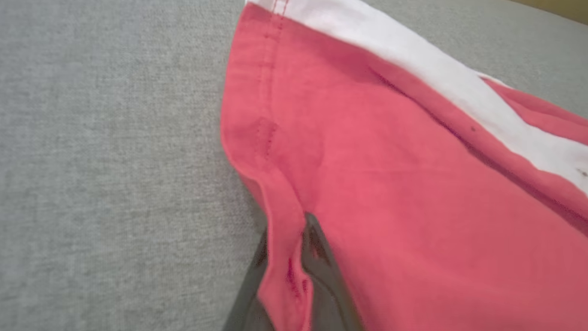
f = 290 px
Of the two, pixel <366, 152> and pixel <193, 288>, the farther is pixel <366, 152>.
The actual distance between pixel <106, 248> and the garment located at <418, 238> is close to 9.7 centimetres.
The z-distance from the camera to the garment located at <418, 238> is 9.6 centimetres.
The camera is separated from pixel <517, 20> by 26.6 centimetres.
